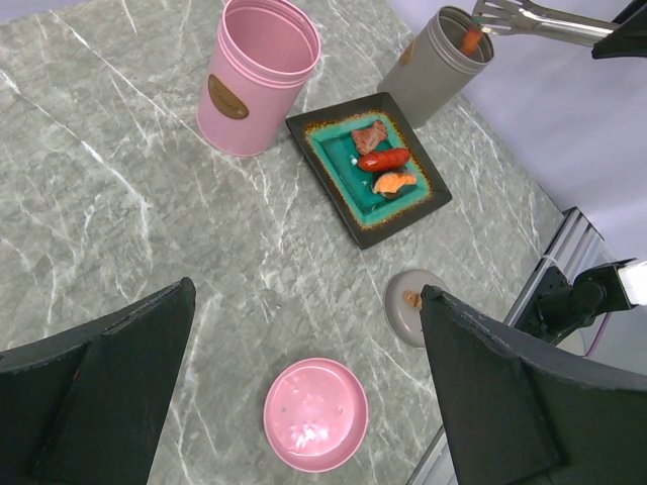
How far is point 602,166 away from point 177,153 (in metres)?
0.753

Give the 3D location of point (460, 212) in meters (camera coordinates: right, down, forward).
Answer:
(0.231, -0.054, 0.659)

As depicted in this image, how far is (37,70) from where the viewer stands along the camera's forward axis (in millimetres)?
438

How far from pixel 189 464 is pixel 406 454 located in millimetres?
252

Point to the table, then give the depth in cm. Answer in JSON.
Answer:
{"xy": [153, 202], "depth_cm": 44.4}

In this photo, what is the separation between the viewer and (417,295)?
52.2 cm

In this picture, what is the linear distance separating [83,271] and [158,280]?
0.232 feet

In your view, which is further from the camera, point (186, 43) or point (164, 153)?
point (186, 43)

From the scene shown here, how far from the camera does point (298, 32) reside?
0.441 m

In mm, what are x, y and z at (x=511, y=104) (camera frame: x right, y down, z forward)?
(378, -281, 785)

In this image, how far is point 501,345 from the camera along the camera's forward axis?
0.088 m

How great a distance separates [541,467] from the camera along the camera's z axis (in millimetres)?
70

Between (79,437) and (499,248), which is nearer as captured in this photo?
(79,437)

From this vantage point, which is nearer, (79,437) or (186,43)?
(79,437)

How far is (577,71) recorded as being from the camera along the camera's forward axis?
678 mm

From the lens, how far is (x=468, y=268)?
24.54 inches

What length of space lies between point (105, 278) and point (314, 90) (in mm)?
404

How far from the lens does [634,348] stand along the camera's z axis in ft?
2.423
